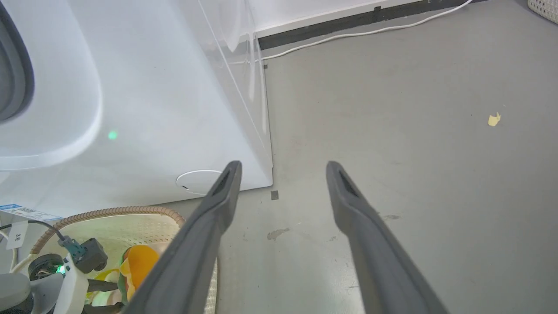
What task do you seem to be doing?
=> I seem to be moving an open gripper over the floor, perhaps to pick up a small yellowish scrap.
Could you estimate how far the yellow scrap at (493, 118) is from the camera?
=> 0.456 metres or so.
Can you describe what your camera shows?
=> Two dark gripper fingers reach over a grey floor with a small yellowish scrap on it, beside a glossy white appliance-like object and a woven basket holding assorted items, with a white cable along the wall.
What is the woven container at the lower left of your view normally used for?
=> Holding or storing things
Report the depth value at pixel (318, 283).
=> It's 0.378 metres away.
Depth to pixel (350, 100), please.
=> I'd say 0.527 metres.
